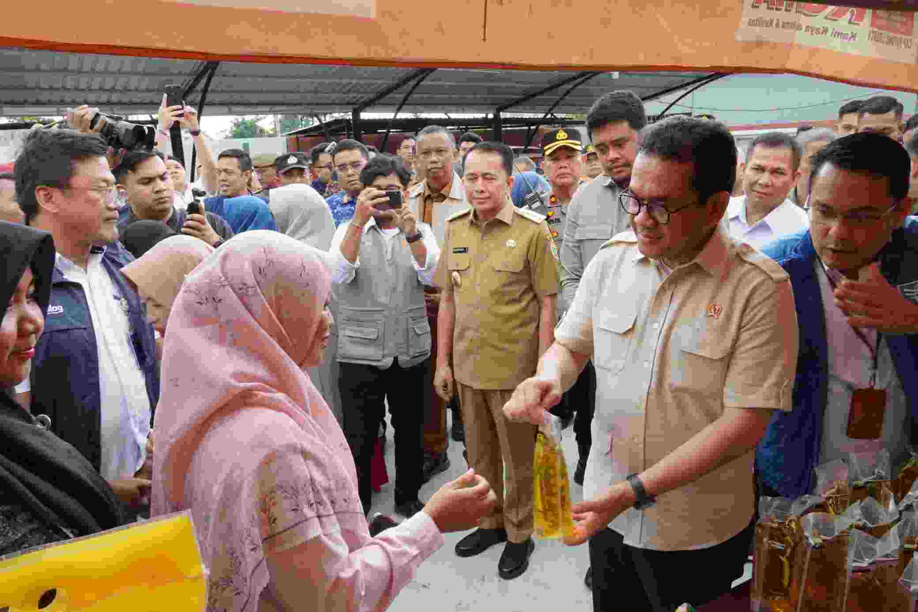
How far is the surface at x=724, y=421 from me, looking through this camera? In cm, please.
183.1 centimetres or so.
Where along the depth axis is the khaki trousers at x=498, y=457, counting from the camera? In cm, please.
Looks like 325.4 centimetres.
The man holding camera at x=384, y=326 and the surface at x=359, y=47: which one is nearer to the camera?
The surface at x=359, y=47 is in front.
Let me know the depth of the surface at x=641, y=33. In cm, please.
Close to 159.5 centimetres.
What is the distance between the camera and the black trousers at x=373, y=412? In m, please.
3.509 metres or so.
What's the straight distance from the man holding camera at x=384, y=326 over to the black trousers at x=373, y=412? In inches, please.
Around 16.8 inches, point to point.
